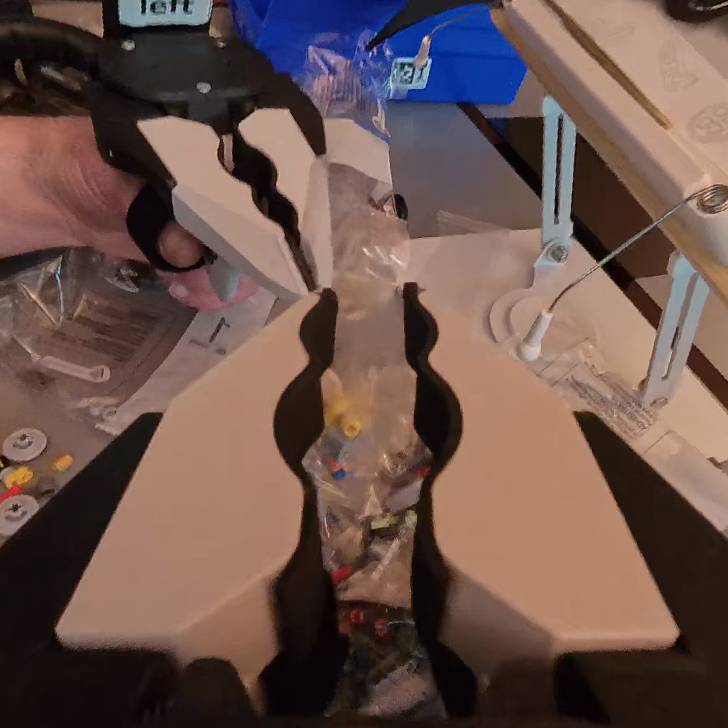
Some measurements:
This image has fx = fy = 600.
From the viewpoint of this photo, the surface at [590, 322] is 41.0cm away.
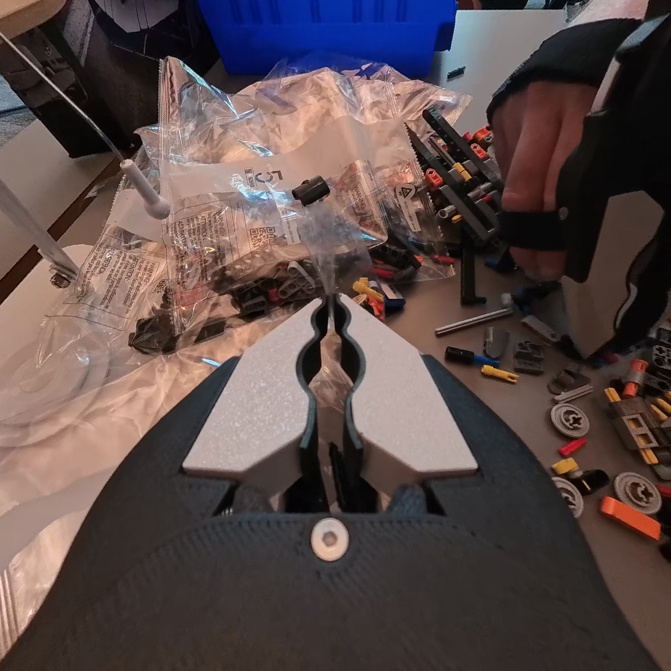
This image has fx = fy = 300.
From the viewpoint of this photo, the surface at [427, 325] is 21.0cm away.
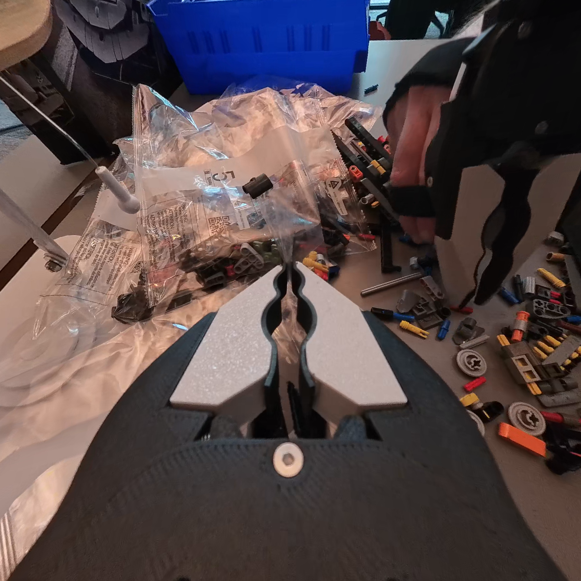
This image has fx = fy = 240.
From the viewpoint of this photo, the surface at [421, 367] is 7.3cm away.
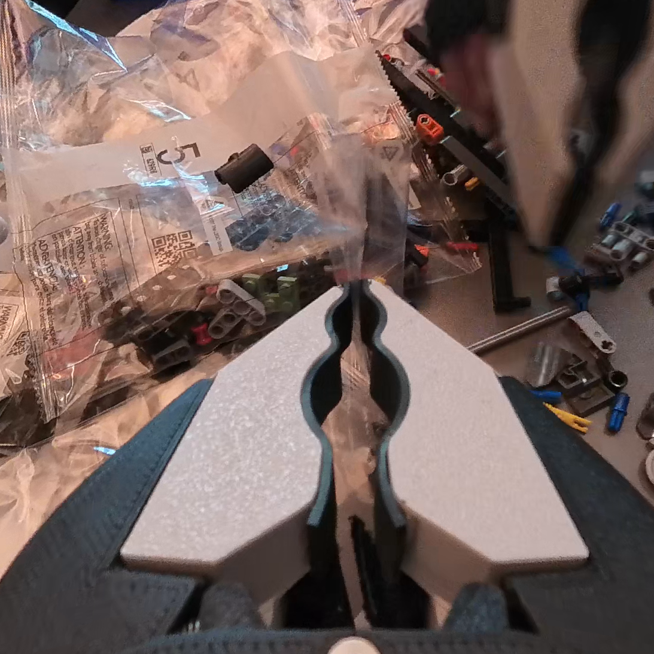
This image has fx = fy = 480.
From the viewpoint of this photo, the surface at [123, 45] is 29.0cm away.
